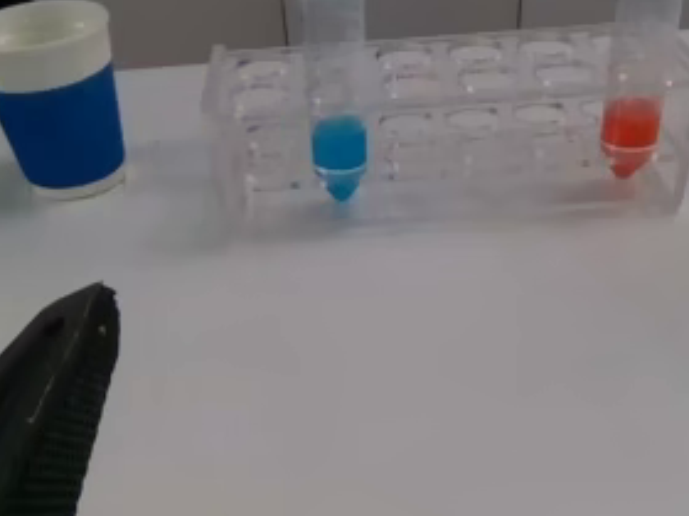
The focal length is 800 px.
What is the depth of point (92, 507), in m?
0.29
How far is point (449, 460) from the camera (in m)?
0.29
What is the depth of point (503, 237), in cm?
40.1
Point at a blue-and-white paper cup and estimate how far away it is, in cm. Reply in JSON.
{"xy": [45, 84], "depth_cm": 40.8}
